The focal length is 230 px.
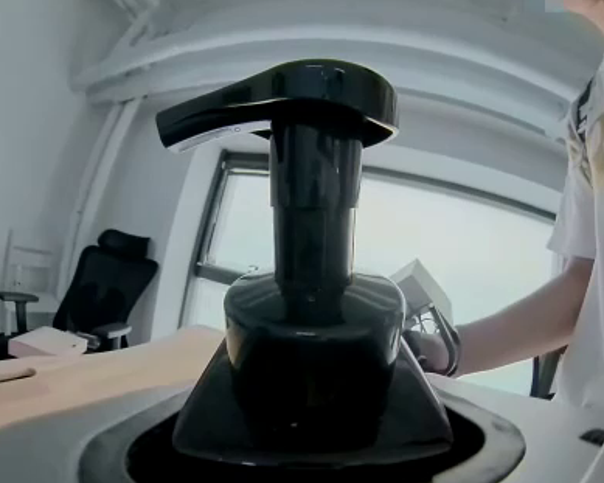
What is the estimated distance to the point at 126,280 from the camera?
112.9 cm

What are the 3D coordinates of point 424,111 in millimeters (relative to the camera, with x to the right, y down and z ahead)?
(661, -723, 1120)

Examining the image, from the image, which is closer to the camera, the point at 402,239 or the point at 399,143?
the point at 399,143

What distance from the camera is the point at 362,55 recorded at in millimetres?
923

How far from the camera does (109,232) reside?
122.8cm

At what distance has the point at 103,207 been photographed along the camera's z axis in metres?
1.386

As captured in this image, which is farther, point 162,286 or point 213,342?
point 162,286

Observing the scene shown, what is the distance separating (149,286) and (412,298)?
148.1 cm

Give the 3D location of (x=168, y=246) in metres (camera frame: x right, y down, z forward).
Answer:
(-0.799, 0.018, 1.299)

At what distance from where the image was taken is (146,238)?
1.302 meters

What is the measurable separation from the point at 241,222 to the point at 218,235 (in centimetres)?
19.3

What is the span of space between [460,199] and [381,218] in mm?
546

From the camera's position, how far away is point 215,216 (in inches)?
62.50

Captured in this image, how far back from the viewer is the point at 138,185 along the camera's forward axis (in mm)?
1418

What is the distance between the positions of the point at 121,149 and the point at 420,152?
6.487 feet

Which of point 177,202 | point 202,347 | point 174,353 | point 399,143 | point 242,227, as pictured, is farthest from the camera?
point 242,227

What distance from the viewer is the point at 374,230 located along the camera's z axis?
1.408 metres
